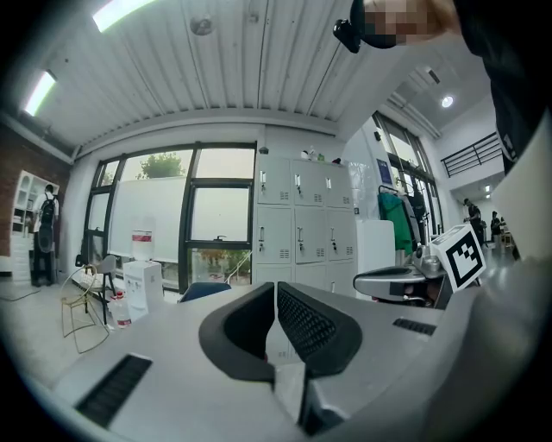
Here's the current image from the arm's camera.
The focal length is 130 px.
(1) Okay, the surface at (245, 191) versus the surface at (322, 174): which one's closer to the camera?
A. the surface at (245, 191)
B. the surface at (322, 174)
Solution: B. the surface at (322, 174)
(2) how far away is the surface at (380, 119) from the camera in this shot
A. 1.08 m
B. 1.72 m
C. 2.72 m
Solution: C. 2.72 m
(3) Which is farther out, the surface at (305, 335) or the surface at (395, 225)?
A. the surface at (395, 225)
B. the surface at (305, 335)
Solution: A. the surface at (395, 225)
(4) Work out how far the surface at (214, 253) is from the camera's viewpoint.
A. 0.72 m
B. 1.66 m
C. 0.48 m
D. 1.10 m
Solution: B. 1.66 m
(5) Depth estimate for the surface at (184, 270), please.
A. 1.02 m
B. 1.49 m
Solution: B. 1.49 m
